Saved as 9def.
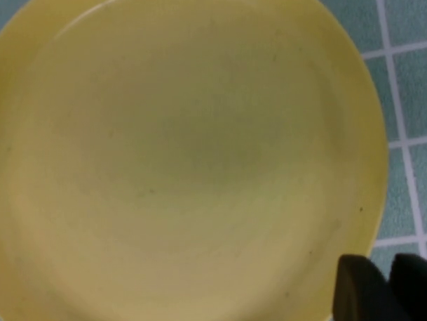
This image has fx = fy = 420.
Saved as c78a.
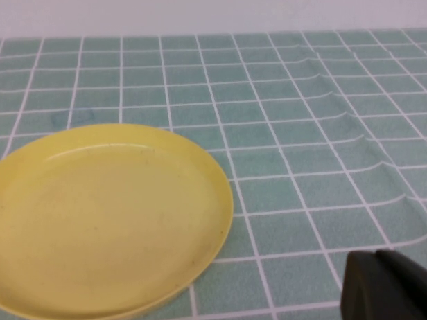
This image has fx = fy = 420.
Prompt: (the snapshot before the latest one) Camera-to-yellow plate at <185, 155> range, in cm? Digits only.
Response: 20.1

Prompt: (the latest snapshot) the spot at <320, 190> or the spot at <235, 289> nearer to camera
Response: spot at <235, 289>

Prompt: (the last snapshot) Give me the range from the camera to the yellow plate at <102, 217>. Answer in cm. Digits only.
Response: 29.8

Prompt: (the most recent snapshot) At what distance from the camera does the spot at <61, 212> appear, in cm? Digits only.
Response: 29.9

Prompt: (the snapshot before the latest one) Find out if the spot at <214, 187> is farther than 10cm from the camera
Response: yep

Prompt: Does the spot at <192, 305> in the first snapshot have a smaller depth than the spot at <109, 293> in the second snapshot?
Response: yep

